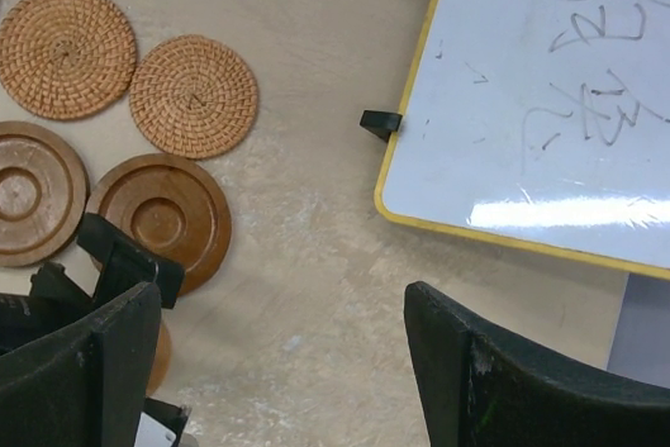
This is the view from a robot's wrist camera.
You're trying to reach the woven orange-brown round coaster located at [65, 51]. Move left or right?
left
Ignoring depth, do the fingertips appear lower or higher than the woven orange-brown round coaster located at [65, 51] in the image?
lower
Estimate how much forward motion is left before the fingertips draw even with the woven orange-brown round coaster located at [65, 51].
~27.2cm
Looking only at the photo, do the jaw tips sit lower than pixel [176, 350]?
no
